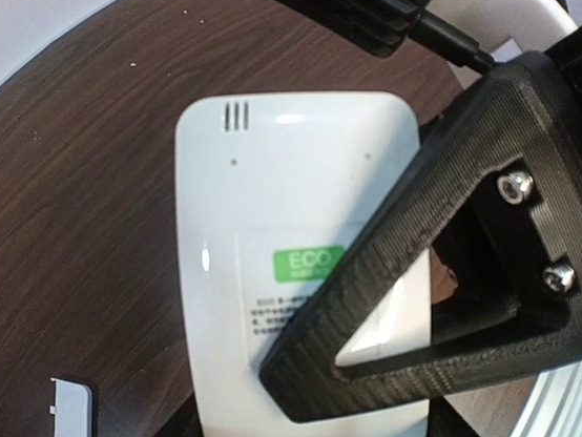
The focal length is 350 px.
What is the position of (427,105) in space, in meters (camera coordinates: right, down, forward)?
(0.152, -0.128, 0.365)

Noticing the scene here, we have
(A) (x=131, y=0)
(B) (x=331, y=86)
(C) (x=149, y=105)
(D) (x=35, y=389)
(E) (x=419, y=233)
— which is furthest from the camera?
(A) (x=131, y=0)

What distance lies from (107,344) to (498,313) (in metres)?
0.271

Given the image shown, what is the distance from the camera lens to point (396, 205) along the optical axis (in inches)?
2.42

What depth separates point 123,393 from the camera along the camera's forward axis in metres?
0.230

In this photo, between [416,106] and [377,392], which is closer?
[377,392]

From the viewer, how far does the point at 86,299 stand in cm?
25.7

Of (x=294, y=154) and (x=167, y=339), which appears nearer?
(x=294, y=154)

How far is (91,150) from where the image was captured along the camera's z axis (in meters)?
0.313

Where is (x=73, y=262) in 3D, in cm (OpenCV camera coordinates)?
(-19.1, 3.7, 26.8)

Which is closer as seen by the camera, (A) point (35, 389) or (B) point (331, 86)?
(A) point (35, 389)

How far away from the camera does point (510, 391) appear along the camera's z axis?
0.245 meters

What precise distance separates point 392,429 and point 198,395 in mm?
45

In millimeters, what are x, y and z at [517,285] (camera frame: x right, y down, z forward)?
(48, 14, 64)

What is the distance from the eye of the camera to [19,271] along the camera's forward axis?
10.22 inches

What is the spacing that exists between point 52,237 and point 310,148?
0.997 feet

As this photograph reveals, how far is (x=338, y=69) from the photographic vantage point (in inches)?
14.70

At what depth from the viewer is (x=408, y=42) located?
408 mm

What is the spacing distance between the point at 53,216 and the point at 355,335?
0.321 meters

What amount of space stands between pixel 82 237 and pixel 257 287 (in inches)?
10.76

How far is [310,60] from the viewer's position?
0.377m

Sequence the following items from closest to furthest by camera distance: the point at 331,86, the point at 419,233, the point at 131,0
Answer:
1. the point at 419,233
2. the point at 331,86
3. the point at 131,0

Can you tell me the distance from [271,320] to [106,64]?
1.382ft
